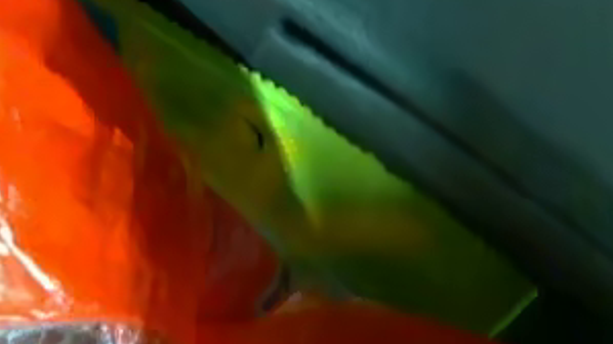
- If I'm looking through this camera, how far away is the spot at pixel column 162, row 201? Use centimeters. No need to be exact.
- 9 cm
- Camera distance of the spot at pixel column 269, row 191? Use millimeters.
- 127 mm
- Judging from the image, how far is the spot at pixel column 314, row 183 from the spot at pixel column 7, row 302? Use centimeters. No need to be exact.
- 6 cm
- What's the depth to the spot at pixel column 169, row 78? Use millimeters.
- 121 mm
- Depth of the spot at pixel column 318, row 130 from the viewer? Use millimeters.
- 126 mm
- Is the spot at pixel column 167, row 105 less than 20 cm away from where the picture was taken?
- yes
